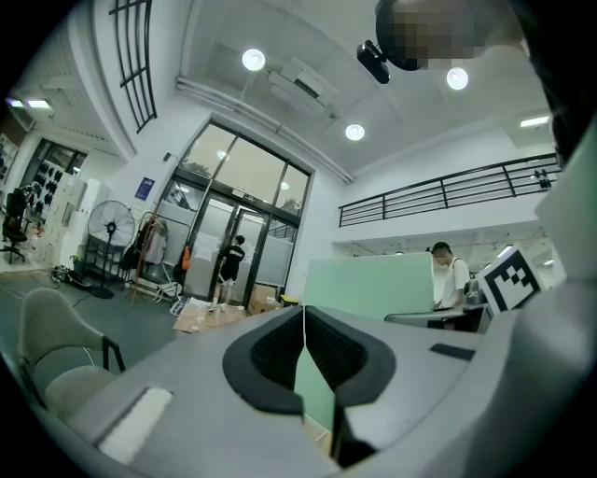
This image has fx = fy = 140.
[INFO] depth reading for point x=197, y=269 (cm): 249
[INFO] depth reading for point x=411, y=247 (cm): 330
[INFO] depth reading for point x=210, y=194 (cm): 273
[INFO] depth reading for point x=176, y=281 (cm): 210
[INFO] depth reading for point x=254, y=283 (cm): 305
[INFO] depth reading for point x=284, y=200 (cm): 374
